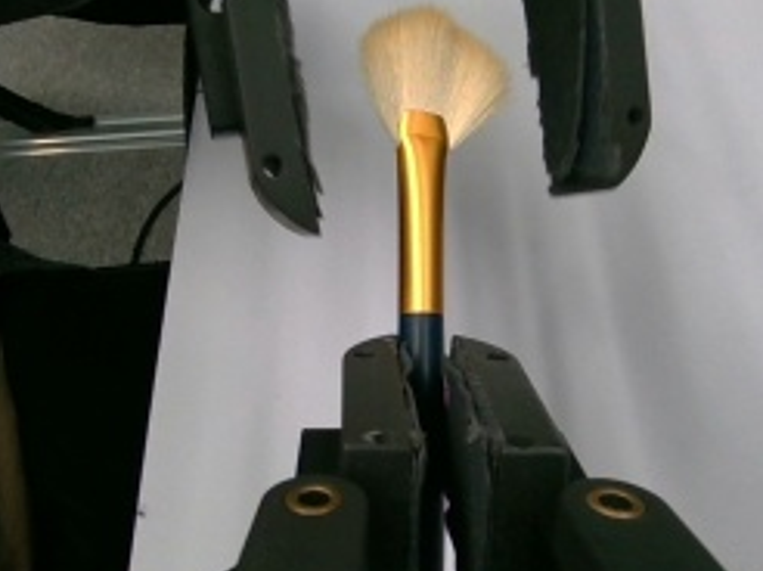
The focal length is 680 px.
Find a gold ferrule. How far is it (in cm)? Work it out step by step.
Pixel: (423, 131)
Edges: (421, 113), (421, 311)
Size in the image = 311 - 113 = 198 px
Real size ≈ 2.8 cm
Distance = focal length × real size / size in the image = 680 × 2.8 / 198 = 9.6 cm
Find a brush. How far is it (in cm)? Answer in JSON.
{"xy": [435, 76], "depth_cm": 9.6}
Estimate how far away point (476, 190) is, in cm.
27.8
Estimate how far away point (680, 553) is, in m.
0.060
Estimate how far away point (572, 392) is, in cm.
22.8
